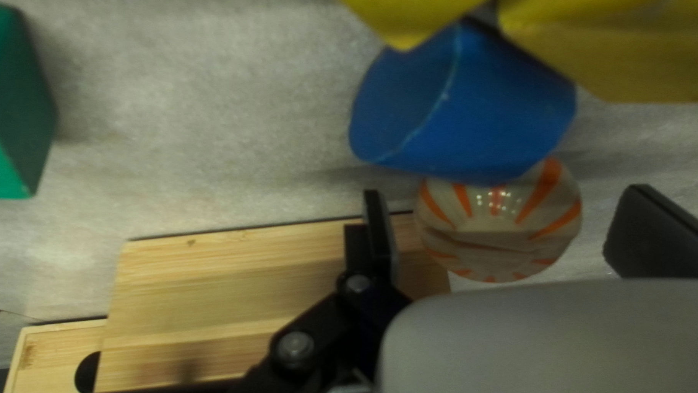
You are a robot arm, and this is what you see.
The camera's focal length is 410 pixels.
proximity winner the green block at (17, 101) vs pixel (438, 242): the green block at (17, 101)
estimated depth of pixel (212, 217): 7.5 inches
the blue block at (476, 110) range from camera: 3.5 inches
greater camera distance (the orange-striped ball at (494, 236), pixel (5, 205)): pixel (5, 205)
pixel (290, 344) observed depth: 3.7 inches
pixel (36, 335) camera depth: 13.6 inches
distance camera to pixel (590, 25): 2.5 inches
distance the blue block at (476, 110) to the green block at (17, 101): 3.9 inches
